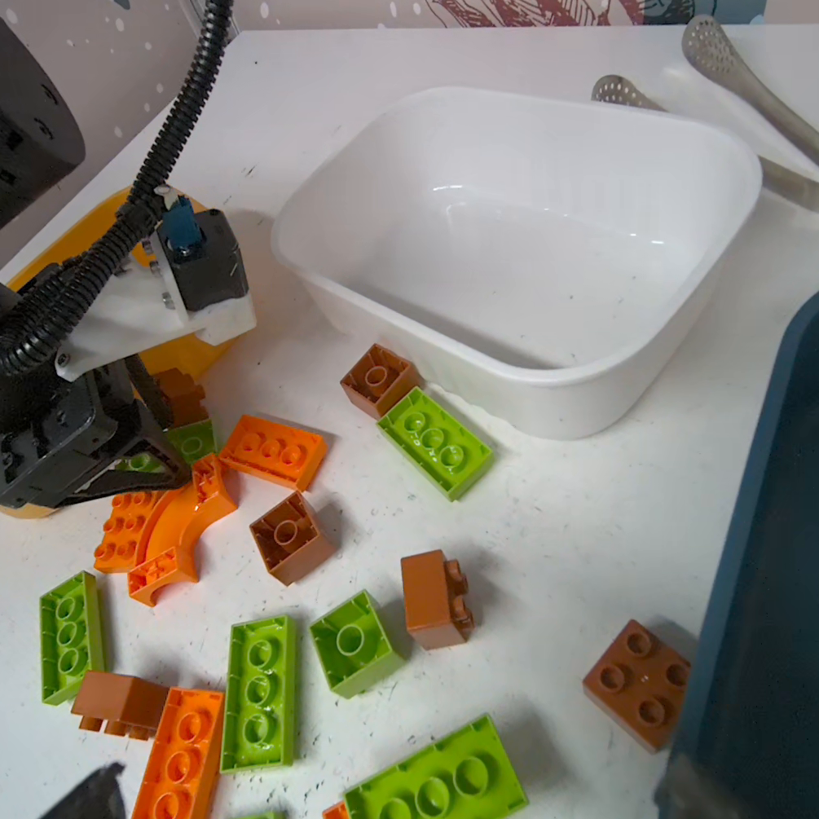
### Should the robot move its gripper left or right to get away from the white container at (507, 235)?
Left

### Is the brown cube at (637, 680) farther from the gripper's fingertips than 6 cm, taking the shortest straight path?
Yes

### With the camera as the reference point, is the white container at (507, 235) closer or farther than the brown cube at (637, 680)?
Farther

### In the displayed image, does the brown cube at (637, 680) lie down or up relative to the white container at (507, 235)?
Down

